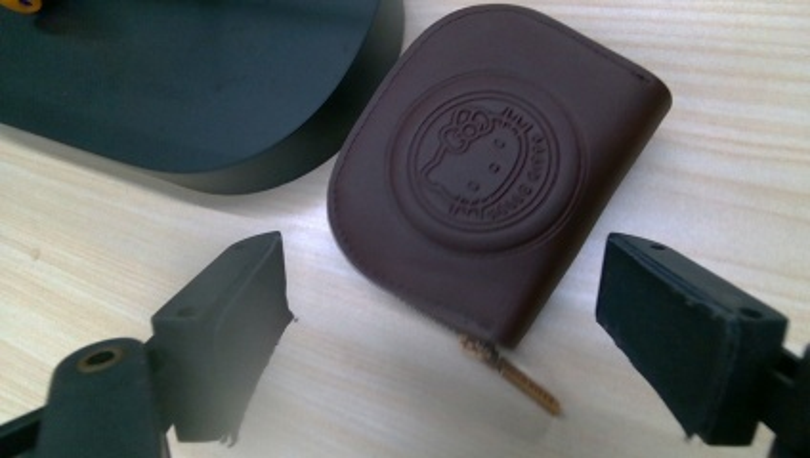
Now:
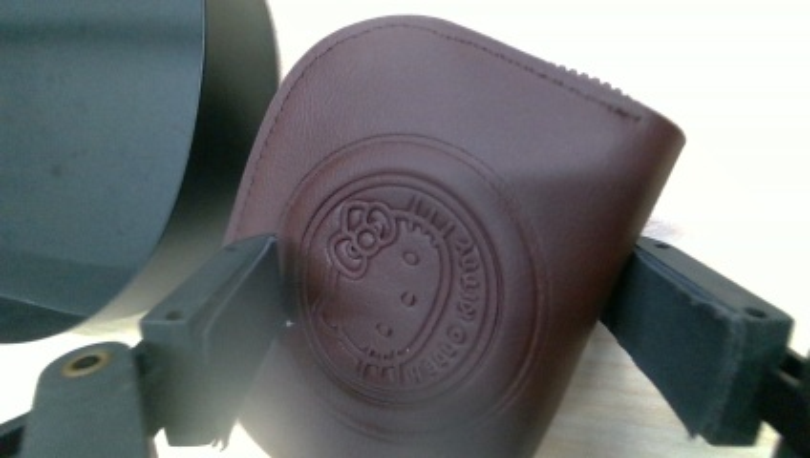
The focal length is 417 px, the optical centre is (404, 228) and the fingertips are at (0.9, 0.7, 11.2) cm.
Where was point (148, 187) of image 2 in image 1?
[289, 106]
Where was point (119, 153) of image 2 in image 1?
[273, 81]
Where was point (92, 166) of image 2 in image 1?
[248, 87]
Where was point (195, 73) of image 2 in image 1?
[358, 38]
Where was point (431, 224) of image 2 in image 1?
[517, 124]
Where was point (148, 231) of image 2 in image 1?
[278, 133]
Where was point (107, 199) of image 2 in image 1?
[254, 110]
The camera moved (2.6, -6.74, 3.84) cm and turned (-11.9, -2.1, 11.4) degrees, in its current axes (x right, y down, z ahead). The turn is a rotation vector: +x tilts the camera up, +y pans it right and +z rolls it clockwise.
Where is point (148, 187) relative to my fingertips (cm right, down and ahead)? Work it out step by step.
Same point in image 1: (289, 106)
Lens distortion: small
Without the rotation = (289, 106) rotated by (11.9, 2.1, -11.4) degrees = (264, 34)
Shift in y = 34 − 187 = -153 px
Pixels from centre = 34 − 228 = -194 px
Depth = (focal length × move down − pixels from centre × move ahead) / shift = (417 × (-6.74) − (-194) × 3.84) / (-153) = (-2810.58 − (-744.96)) / (-153) = -2065.62 / (-153) = 13.5 cm
Right of the camera = (x − centre x) × depth / focal length = (148 − 404) × 13.5 / 417 = -8.3 cm
Down from the camera = (y − centre y) × depth / focal length = (187 − 228) × 13.5 / 417 = -1.3 cm
From the fingertips = (right, down, depth) − fingertips = (-8.3, -1.3, 13.5) − (0.9, 0.7, 11.2) = (-9.2, -2.0, 2.3) cm
Between the fingers? no
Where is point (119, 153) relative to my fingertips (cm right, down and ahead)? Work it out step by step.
Same point in image 1: (273, 81)
Lens distortion: small
Without the rotation = (273, 81) rotated by (11.9, 2.1, -11.4) degrees = (240, 9)
Shift in y = 9 − 153 = -144 px
Pixels from centre = 9 − 228 = -219 px
Depth = (focal length × move down − pixels from centre × move ahead) / shift = (417 × (-6.74) − (-219) × 3.84) / (-144) = (-2810.58 − (-840.96)) / (-144) = -1969.62 / (-144) = 13.7 cm
Right of the camera = (x − centre x) × depth / focal length = (119 − 404) × 13.7 / 417 = -9.4 cm
Down from the camera = (y − centre y) × depth / focal length = (153 − 228) × 13.7 / 417 = -2.5 cm
From the fingertips = (right, down, depth) − fingertips = (-9.4, -2.5, 13.7) − (0.9, 0.7, 11.2) = (-10.3, -3.2, 2.5) cm
Between the fingers? no
